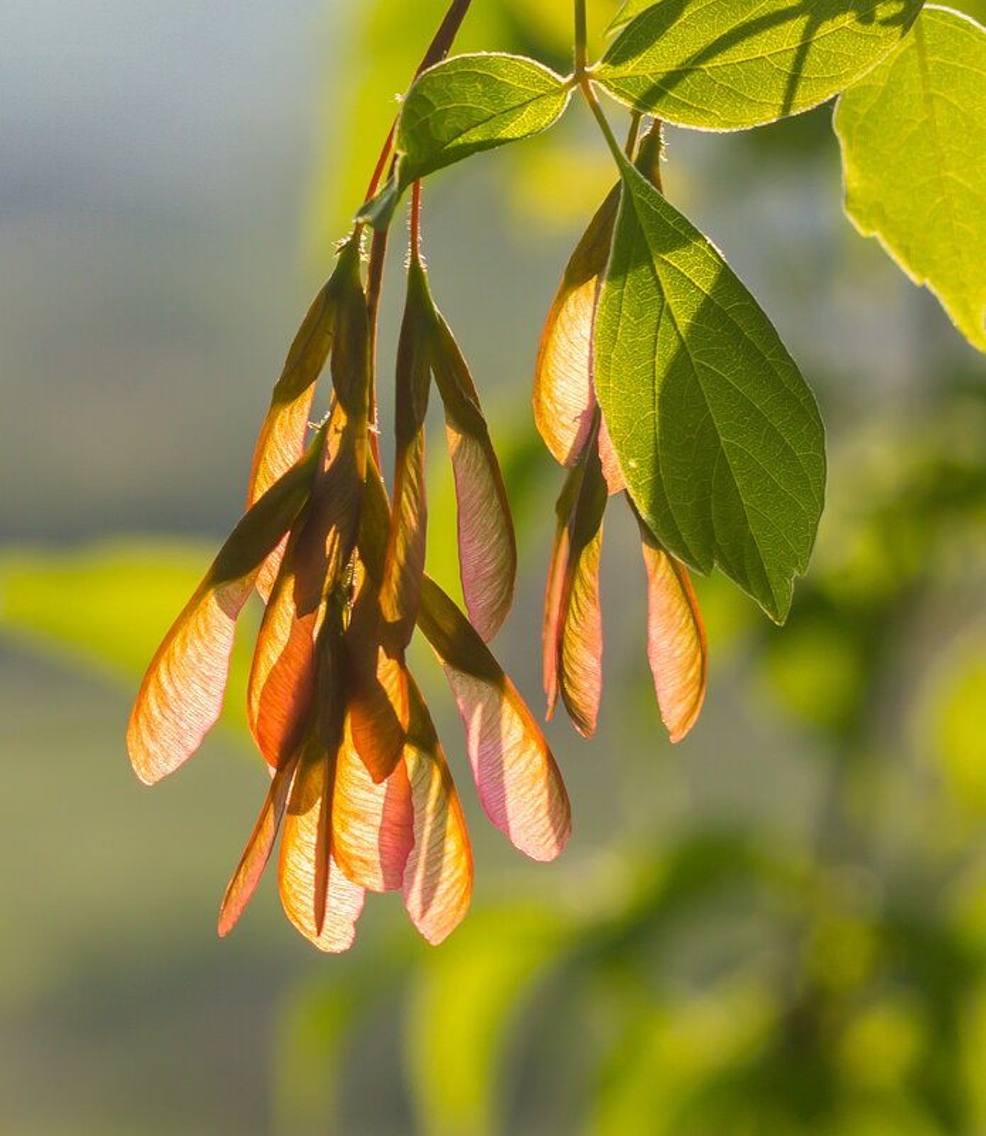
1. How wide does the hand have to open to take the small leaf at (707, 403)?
About 20 millimeters
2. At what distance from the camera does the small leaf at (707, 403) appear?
About 247 millimeters
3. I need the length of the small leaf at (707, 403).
About 48 millimeters
